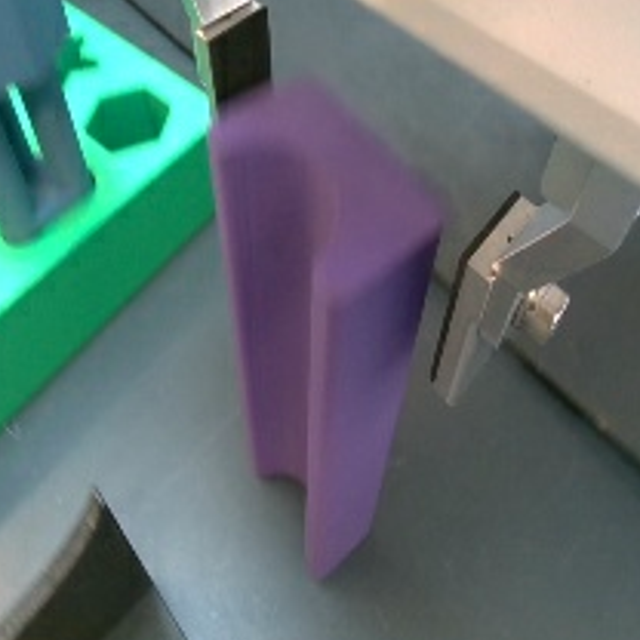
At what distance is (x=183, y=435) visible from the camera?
9.91 inches

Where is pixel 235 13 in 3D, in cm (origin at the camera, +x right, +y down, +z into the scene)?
(-2.3, -6.3, 13.2)

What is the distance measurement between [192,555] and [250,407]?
0.220 feet

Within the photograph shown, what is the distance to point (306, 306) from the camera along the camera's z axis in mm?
164

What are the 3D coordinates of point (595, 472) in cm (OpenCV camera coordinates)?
(14.5, 6.0, 25.0)

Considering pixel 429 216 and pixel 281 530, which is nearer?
pixel 429 216

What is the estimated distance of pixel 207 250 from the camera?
12.45 inches

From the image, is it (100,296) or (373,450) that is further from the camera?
(100,296)

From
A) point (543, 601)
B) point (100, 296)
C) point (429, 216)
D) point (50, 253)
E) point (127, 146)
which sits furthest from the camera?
point (127, 146)

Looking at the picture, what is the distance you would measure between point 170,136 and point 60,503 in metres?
0.17

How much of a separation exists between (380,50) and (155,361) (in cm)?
21.0

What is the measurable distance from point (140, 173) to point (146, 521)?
144 millimetres

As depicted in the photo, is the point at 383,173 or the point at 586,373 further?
the point at 586,373

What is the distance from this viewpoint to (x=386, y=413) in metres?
0.16

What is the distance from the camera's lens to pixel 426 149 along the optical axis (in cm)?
30.7

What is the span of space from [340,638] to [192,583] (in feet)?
0.23

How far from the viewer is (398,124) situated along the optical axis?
0.32 metres

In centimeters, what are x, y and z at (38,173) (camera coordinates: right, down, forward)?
(-15.0, -5.9, 25.6)

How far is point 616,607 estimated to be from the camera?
0.715ft

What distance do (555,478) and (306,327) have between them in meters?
0.16

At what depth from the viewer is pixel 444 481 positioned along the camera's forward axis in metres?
0.24

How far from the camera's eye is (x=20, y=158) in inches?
9.73

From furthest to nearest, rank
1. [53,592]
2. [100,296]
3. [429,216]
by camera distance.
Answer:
[100,296] > [53,592] > [429,216]
